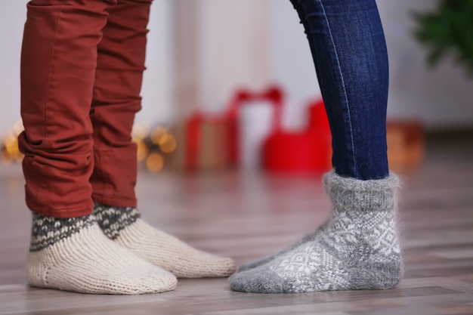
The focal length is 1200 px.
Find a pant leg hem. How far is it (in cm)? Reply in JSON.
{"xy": [115, 200], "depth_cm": 189.2}
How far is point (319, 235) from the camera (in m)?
1.773
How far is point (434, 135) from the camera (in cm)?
521.5
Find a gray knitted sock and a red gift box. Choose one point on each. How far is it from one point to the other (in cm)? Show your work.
Gray knitted sock: pixel (338, 245), depth ≈ 174.5 cm
Red gift box: pixel (301, 146), depth ≈ 377.1 cm
Difference across the image ≈ 17.2 cm
Depth difference = 377.1 - 174.5 = 202.6 cm
Total distance = √(difference across the image² + depth difference²) = √(17.2² + 202.6²) = 203.3 cm
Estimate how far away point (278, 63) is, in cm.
483.6
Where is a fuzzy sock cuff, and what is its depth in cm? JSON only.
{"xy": [361, 193], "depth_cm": 171.1}
